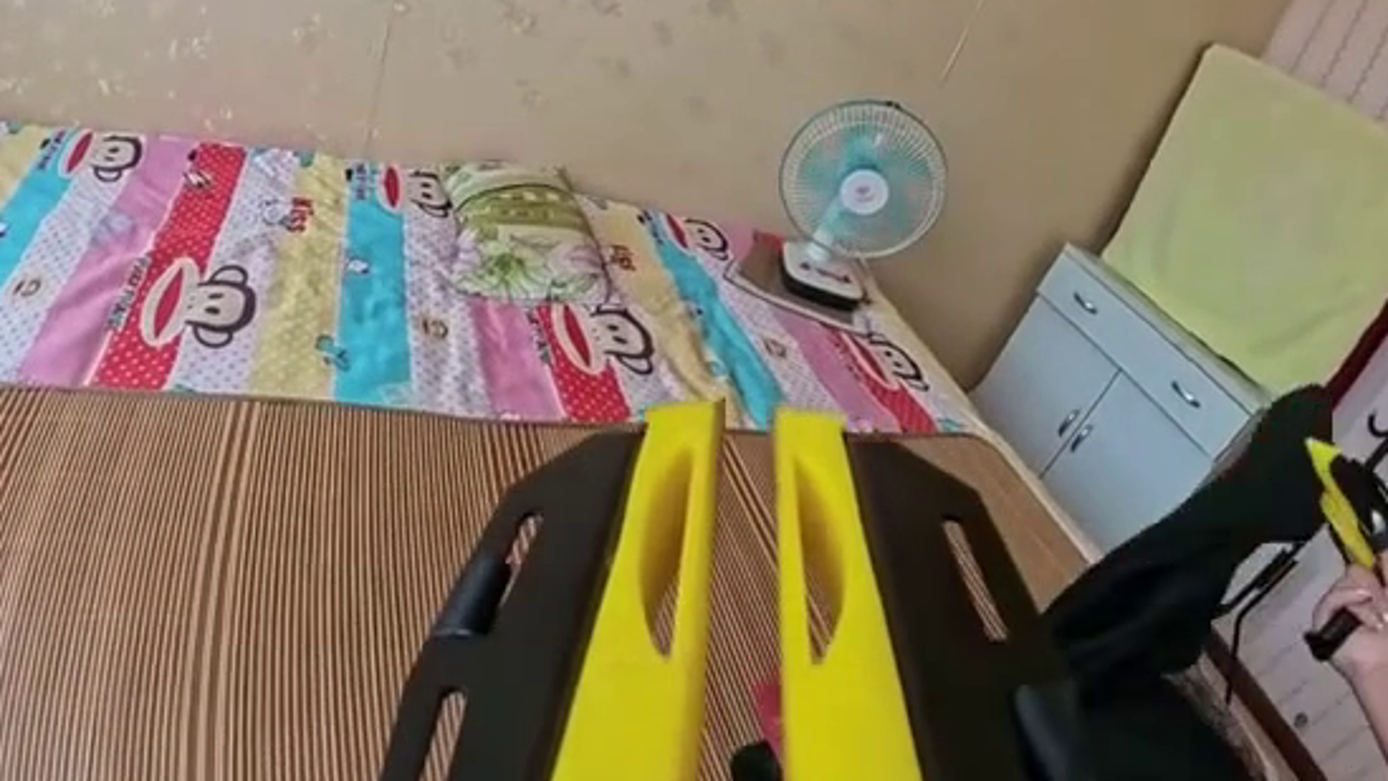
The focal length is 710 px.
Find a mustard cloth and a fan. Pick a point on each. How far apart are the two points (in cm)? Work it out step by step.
Mustard cloth: pixel (1272, 221), depth ~ 157.9 cm
Fan: pixel (868, 178), depth ~ 129.1 cm
Difference across the image ~ 117.4 cm
Depth difference = 157.9 - 129.1 = 28.8 cm
Total distance = sqrt(difference across the image**2 + depth difference**2) = sqrt(117.4**2 + 28.8**2) = 120.9 cm
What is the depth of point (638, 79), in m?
1.26
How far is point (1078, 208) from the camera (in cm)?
196.7
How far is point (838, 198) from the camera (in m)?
1.33
